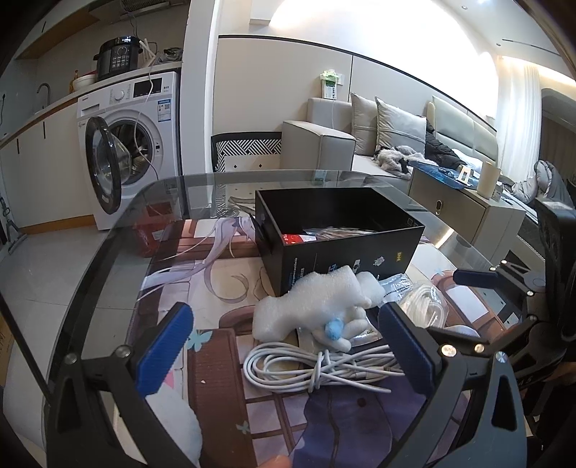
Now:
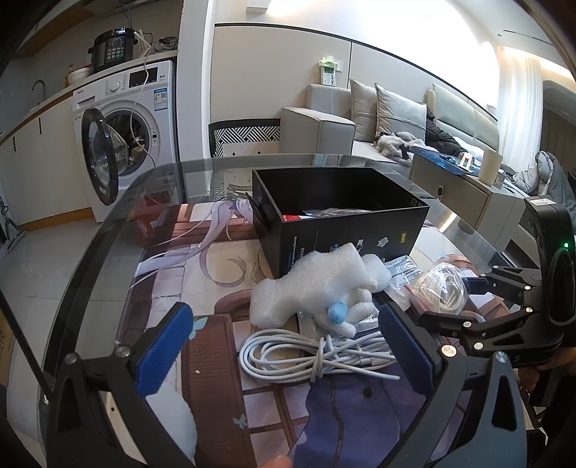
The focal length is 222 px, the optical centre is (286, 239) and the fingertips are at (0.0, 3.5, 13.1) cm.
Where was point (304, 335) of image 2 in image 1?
[303, 349]
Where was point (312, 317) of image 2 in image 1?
[310, 333]
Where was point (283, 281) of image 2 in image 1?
[284, 299]
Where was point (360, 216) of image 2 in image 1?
[357, 238]
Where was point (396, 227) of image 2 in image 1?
[392, 247]
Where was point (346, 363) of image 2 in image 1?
[342, 377]
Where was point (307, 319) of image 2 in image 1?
[306, 334]
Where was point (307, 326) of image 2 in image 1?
[306, 341]
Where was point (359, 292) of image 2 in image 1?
[354, 310]
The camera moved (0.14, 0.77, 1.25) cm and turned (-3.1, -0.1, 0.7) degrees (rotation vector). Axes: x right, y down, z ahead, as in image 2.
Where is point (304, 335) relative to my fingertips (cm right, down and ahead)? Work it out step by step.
Match in image 1: (303, 349)
Lens distortion: small
Without the rotation = (303, 349) rotated by (3.1, 0.1, -0.7) degrees = (304, 334)
Shift in y = 334 - 335 = -1 px, too small to triangulate
Estimated depth ≈ 15.9 cm
Right of the camera ≈ 1.3 cm
Down from the camera ≈ 7.4 cm
From the fingertips = (right, down, depth) - fingertips = (1.3, 7.4, 15.9) - (0.0, 3.5, 13.1) = (1.3, 3.9, 2.8) cm
Between the fingers? no
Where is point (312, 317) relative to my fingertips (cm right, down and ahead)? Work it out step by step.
Match in image 1: (310, 333)
Lens distortion: small
Without the rotation = (310, 333) rotated by (3.1, 0.1, -0.7) degrees = (311, 319)
Shift in y = 319 - 317 = 2 px, too small to triangulate
Estimated depth ≈ 16.1 cm
Right of the camera ≈ 2.0 cm
Down from the camera ≈ 6.0 cm
From the fingertips = (right, down, depth) - fingertips = (2.0, 6.0, 16.1) - (0.0, 3.5, 13.1) = (2.0, 2.5, 3.0) cm
Between the fingers? no
